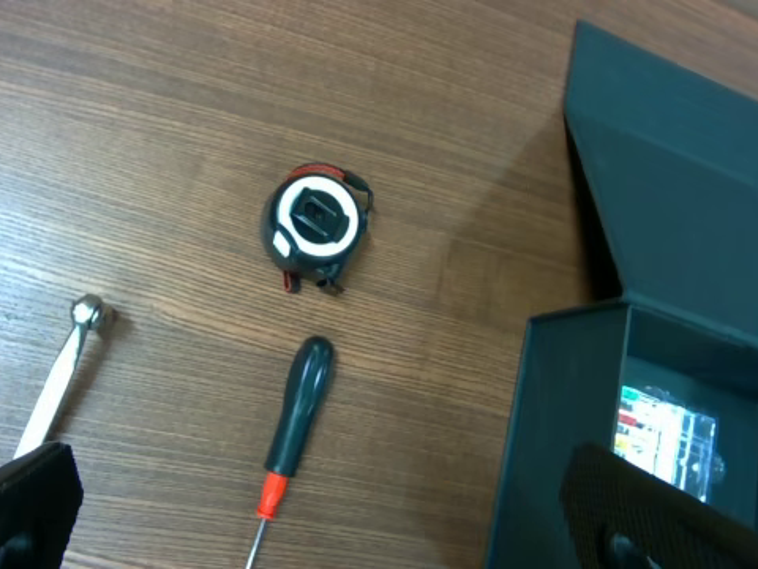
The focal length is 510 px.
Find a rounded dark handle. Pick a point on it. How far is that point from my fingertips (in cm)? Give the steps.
Where the fingertips would meet: pixel (318, 467), depth ≈ 9.5 cm
Rounded dark handle: pixel (311, 370), depth ≈ 27.8 cm
Forward = object depth - fingertip depth = 27.8 - 9.5 = 18.3 cm
Right of the fingertips ≈ -0.6 cm
Down from the fingertips ≈ 1.2 cm
Distance = sqrt(forward^2 + right^2 + down^2) = sqrt(18.3^2 + (-0.6)^2 + 1.2^2) = 18.3 cm
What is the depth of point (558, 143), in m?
0.37
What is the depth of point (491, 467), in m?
0.31
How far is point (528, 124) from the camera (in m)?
0.36
